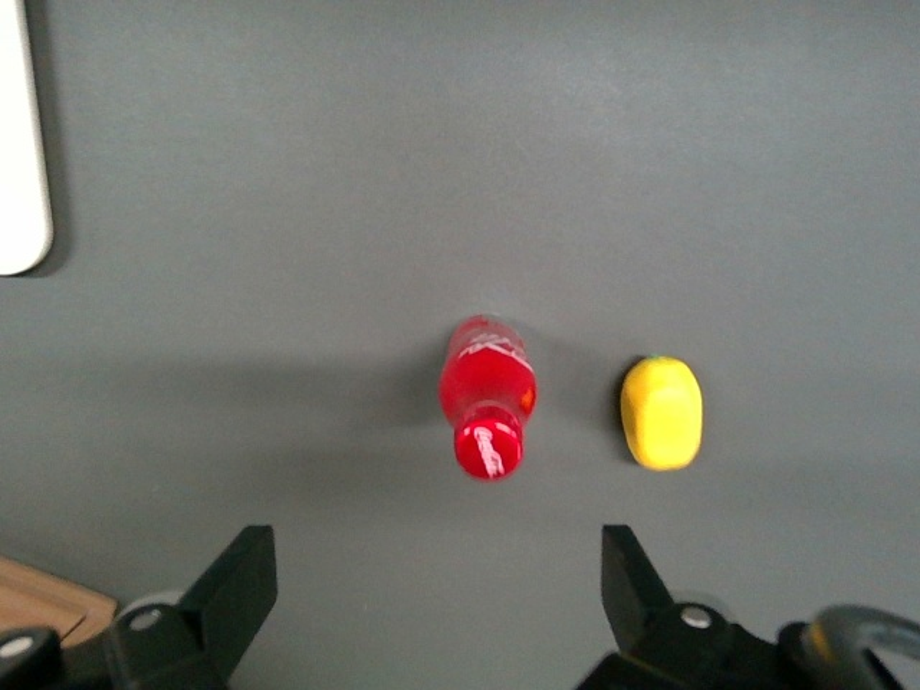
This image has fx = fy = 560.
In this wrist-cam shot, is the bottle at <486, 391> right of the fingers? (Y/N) Y.
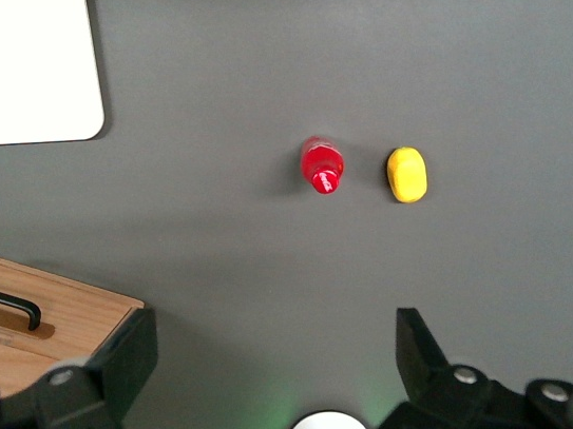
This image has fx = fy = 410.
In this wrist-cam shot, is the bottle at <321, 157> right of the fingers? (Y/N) Y.
